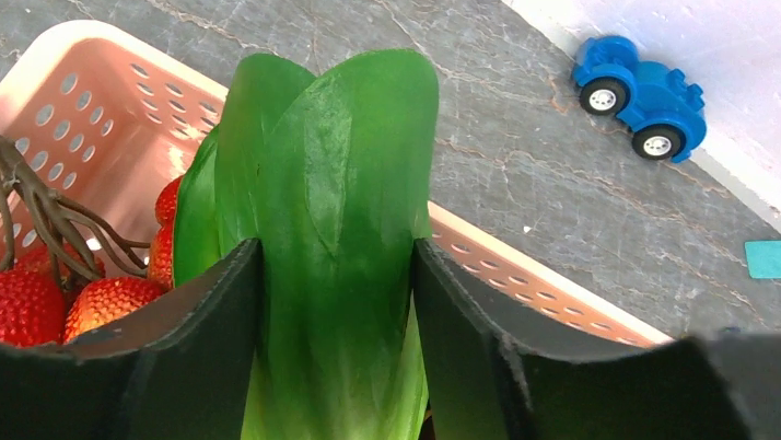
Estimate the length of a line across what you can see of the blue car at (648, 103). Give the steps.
Physical size ≈ 9.7 cm
Endpoints: (581, 47), (698, 144)
Size in pixels = √((698 − 581)² + (144 − 47)²) = 152 px
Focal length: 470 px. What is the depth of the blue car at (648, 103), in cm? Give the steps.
Distance from the camera = focal length × physical size / size in pixels = 470 × 9.7 / 152 = 30.0 cm
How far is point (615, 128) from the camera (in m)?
0.32
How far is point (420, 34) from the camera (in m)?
0.30
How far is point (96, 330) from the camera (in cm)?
7.8
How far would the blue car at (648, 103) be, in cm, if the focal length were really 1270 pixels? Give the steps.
Distance from the camera = focal length × physical size / size in pixels = 1270 × 9.7 / 152 = 81.0 cm
